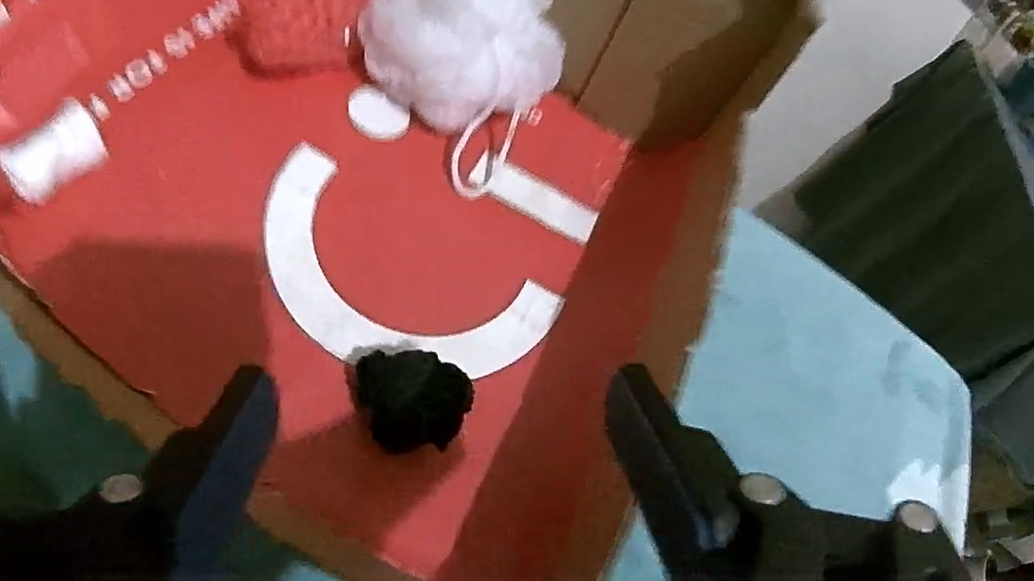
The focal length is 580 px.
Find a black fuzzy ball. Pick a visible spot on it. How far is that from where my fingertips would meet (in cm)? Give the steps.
Where the fingertips would meet: pixel (444, 383), depth ≈ 12.9 cm
Black fuzzy ball: pixel (412, 401), depth ≈ 18.0 cm
Ahead = object depth − fingertip depth = 18.0 − 12.9 = 5.1 cm
Right of the fingertips ≈ -1.0 cm
Down from the fingertips ≈ 2.0 cm
Straight-line distance = √(ahead² + right² + down²) = √(5.1² + (-1.0)² + 2.0²) = 5.6 cm
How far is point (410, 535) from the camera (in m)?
0.183
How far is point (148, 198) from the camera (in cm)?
23.1
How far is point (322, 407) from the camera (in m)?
0.204
